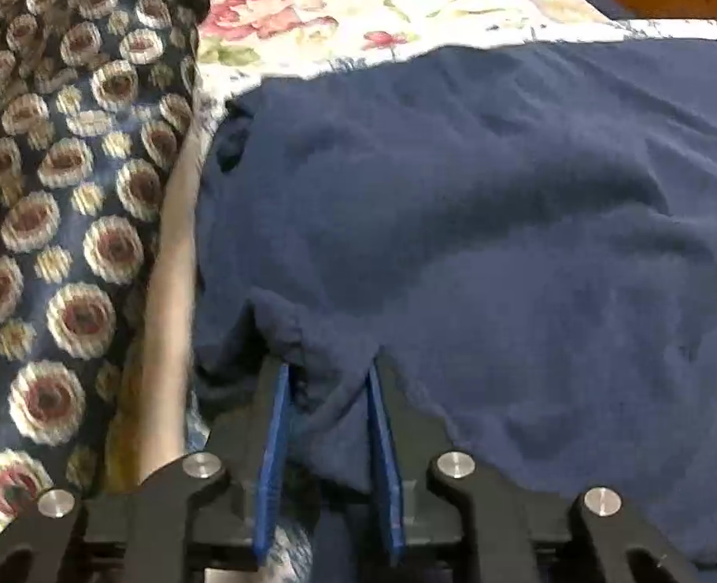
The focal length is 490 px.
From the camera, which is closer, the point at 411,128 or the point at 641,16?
the point at 411,128

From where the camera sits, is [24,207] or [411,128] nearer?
[24,207]

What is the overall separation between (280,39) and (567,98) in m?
0.690

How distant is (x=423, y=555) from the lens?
6.8cm

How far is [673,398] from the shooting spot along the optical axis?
128mm

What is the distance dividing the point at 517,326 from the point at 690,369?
0.066 meters

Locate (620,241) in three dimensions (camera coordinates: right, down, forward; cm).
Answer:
(9.6, -1.6, 15.8)

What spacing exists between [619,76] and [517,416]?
0.689 feet

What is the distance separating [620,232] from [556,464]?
0.089 meters

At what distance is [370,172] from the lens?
0.552 ft

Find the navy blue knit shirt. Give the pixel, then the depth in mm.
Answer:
(530, 227), 162 mm

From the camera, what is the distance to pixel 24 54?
133 mm

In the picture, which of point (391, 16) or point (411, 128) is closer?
point (411, 128)

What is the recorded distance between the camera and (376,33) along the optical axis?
2.475 ft

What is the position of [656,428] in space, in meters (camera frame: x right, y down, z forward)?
(0.092, 0.044, 0.124)

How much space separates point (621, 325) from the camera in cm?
14.1

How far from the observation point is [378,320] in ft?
0.474

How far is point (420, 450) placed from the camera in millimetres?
86
